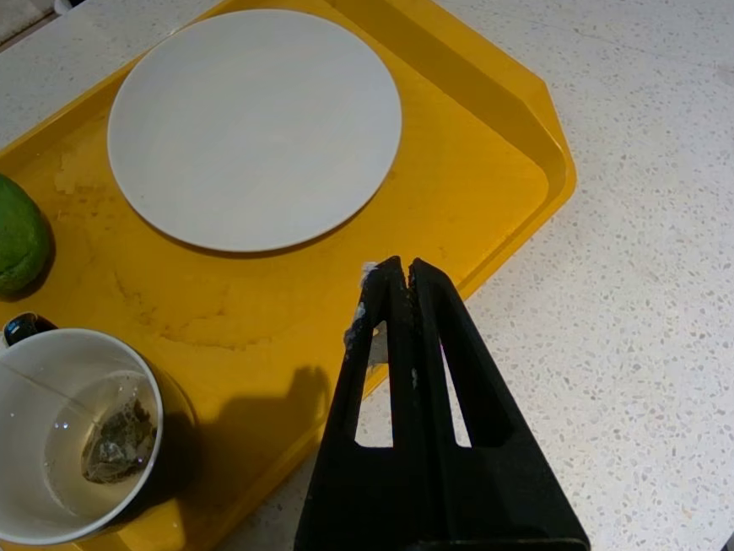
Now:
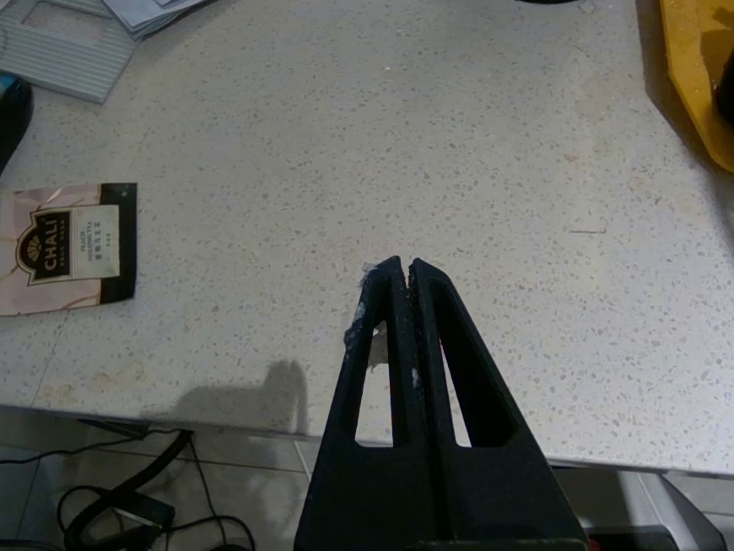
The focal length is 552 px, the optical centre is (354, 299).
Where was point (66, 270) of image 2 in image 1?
out of view
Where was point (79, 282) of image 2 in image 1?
out of view
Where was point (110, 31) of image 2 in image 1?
out of view
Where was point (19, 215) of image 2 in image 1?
out of view
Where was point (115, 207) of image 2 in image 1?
out of view
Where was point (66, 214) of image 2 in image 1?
out of view
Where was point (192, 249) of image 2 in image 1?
out of view
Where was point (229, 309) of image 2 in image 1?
out of view
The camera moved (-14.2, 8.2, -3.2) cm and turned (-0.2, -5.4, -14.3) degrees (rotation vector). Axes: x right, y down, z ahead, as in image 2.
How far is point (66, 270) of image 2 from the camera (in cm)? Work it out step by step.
In image 1: out of view, so can't triangulate
Depth: about 35.4 cm
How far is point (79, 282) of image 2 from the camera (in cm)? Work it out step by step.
In image 1: out of view, so can't triangulate
Depth: about 35.2 cm
